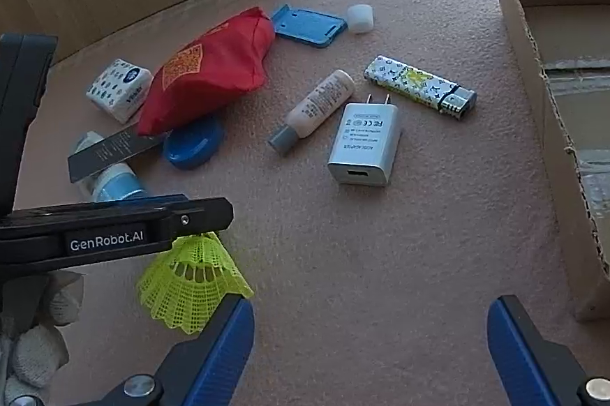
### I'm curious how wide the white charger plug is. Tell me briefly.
Roughly 0.04 metres.

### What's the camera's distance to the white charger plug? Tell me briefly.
0.25 metres.

